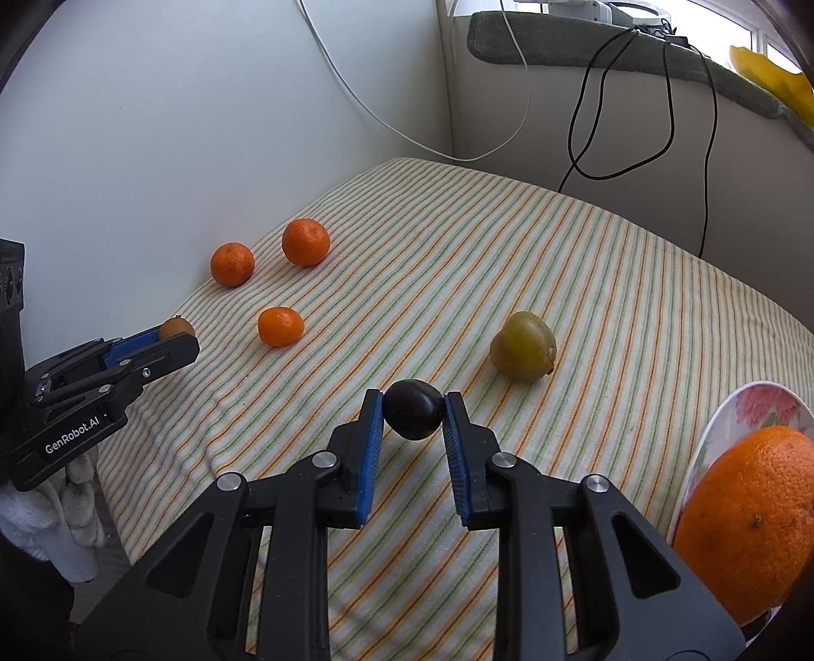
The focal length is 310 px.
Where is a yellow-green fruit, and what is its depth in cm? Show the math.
Location: (523, 347)
Endpoints: (506, 377), (545, 323)
Span in the image = sqrt((545 - 506)**2 + (377 - 323)**2) = 67 px
True span ~ 3.1 cm
Depth = focal length * true span / span in the image = 310 * 3.1 / 67 = 14.3 cm
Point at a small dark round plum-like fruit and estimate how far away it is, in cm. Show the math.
Location: (413, 416)
Endpoints: (396, 432), (429, 384)
Span in the image = sqrt((429 - 396)**2 + (432 - 384)**2) = 58 px
True span ~ 2.3 cm
Depth = focal length * true span / span in the image = 310 * 2.3 / 58 = 12.3 cm
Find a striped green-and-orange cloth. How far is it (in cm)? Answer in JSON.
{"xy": [560, 265], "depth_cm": 19.6}
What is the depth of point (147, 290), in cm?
19.9
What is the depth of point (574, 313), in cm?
17.0
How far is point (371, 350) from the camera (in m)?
0.174
